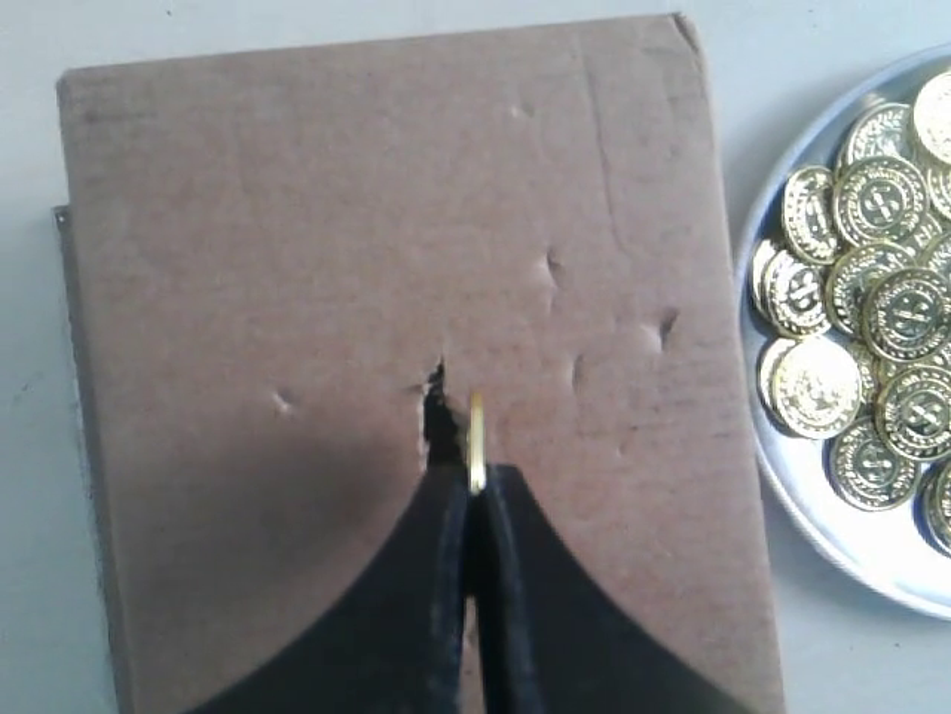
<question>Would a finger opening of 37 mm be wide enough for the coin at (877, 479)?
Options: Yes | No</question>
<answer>Yes</answer>
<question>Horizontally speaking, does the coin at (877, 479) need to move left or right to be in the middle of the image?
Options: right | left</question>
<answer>left</answer>
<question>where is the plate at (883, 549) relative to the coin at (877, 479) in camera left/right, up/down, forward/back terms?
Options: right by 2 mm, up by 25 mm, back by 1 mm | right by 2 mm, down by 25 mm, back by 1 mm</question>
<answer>right by 2 mm, down by 25 mm, back by 1 mm</answer>
